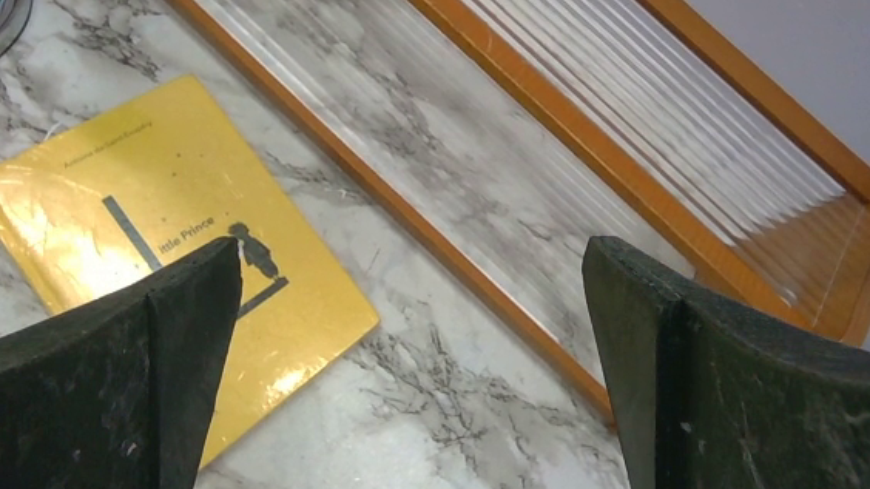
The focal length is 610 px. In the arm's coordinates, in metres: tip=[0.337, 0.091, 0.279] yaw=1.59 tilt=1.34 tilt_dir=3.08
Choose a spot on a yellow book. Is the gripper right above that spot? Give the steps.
Yellow book: at (130, 218)
Spot straight below the gripper: (302, 377)
Gap right in the picture ≈ -0.111 m
Gap up in the picture ≈ 0.090 m
Picture right, in the arm's axes = (cos(yaw), sin(yaw)) = (cos(1.59), sin(1.59)) = (-0.019, 1.000)
Picture up, in the arm's axes = (-sin(yaw), cos(yaw)) = (-1.000, -0.019)
Move = gap right * picture right + gap up * picture up = -0.111 * (-0.019, 1.000) + 0.090 * (-1.000, -0.019) = (-0.088, -0.113) m
New position = tip + move = (0.337, 0.091) + (-0.088, -0.113) = (0.249, -0.022) m
Length of the move = sqrt((-0.088)^2 + (-0.113)^2) = 0.143 m
Lined up (within 0.02 m)? 0.143 >= 0.02, so no
